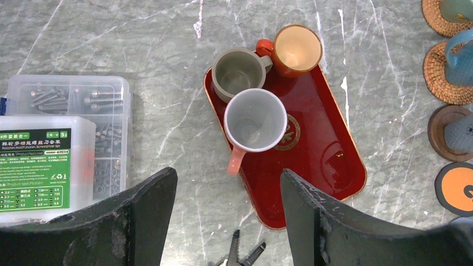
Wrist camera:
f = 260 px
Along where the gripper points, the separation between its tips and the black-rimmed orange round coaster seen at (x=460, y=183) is 4.6 inches.
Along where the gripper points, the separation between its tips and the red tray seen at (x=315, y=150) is 5.7 inches.
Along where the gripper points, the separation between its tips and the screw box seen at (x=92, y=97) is 6.0 inches.
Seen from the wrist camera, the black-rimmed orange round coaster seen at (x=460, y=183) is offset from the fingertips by 13.7 inches right.
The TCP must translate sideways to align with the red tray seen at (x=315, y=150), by 4.6 inches right.
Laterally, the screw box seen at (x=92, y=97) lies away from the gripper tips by 6.8 inches left.
